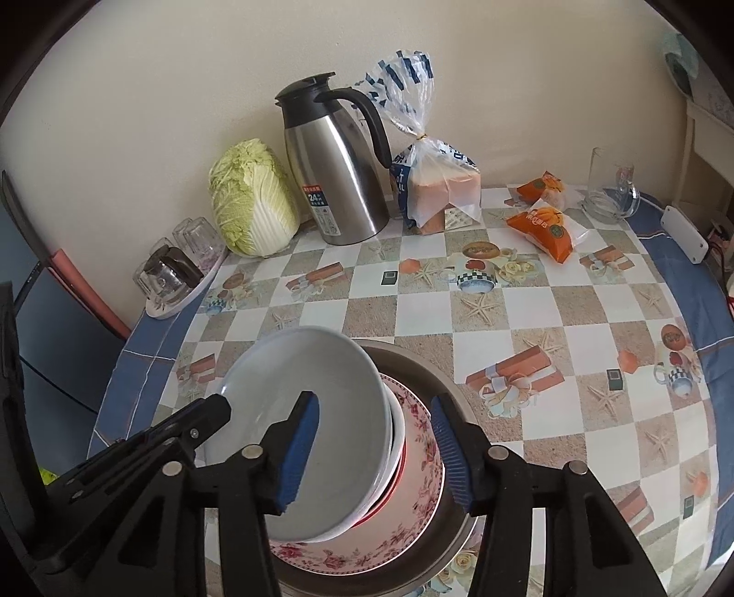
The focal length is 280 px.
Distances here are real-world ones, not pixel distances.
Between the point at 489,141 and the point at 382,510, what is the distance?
1.835 feet

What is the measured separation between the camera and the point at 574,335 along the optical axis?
0.26m

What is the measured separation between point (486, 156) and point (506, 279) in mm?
275

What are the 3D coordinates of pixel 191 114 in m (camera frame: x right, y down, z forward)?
(-0.377, -0.435, 0.371)

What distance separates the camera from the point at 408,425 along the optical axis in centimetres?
22.4

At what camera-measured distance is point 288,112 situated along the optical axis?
300mm

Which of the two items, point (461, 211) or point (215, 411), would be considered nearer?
point (215, 411)

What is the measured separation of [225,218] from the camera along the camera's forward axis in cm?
39.6

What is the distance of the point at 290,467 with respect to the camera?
7.9cm

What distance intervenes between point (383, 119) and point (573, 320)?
349mm

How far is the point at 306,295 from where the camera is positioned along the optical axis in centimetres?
40.4

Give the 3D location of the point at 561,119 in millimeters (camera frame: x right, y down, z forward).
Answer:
(345, -372, 321)

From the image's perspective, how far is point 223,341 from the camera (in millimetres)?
398

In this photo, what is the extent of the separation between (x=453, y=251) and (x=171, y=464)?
39.0 cm

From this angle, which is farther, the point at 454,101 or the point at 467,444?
the point at 454,101

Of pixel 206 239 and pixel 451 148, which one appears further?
pixel 206 239

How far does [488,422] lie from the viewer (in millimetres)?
238

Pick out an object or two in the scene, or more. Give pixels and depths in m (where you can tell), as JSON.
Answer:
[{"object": "glass mug", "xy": [613, 193]}, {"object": "pale grey bowl", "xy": [317, 368], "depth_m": 0.159}, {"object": "floral plate", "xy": [422, 464], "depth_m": 0.198}, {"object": "round metal tray", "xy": [441, 377], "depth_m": 0.221}, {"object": "bread bag", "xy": [436, 184], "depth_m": 0.331}, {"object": "cabbage", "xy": [253, 202], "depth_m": 0.384}]
